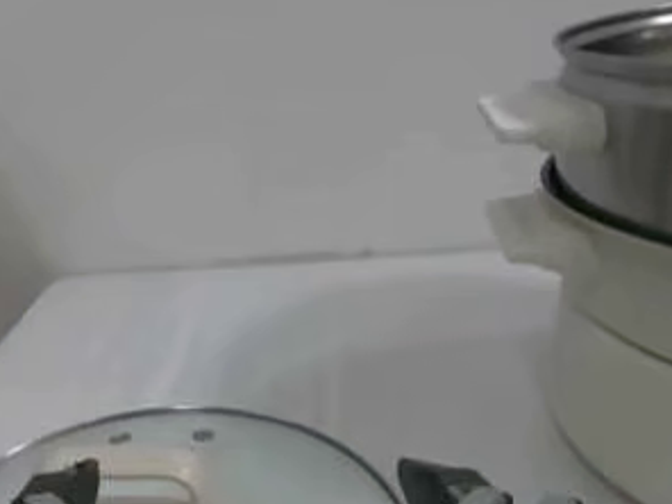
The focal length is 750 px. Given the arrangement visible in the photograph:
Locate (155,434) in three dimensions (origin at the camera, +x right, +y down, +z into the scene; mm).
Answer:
(-115, 117, 460)

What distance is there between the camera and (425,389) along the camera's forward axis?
20.24 inches

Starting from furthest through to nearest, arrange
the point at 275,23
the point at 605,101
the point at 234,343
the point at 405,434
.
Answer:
1. the point at 275,23
2. the point at 234,343
3. the point at 405,434
4. the point at 605,101

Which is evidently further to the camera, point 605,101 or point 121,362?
point 121,362

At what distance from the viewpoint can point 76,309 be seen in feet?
2.181

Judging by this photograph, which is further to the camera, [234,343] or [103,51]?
[103,51]

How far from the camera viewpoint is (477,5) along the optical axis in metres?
0.666

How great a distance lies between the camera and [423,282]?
2.218 ft

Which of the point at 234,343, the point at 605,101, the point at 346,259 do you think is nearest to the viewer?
the point at 605,101

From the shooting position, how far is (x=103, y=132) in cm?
69.5

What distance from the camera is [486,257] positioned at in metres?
0.723

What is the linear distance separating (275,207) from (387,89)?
148mm

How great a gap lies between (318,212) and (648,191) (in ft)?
1.357

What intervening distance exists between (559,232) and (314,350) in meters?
0.236

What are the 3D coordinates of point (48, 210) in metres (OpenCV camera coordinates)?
(-0.289, -0.043, 0.719)

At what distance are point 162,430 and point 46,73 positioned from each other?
0.387m

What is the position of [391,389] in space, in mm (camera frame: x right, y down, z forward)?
(36, 94, 516)

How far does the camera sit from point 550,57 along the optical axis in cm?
68.2

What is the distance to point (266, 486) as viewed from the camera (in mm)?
414

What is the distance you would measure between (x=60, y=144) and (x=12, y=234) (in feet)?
0.370

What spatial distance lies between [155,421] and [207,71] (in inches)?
13.44

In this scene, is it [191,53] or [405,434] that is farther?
[191,53]

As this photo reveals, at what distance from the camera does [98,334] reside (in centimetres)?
61.1
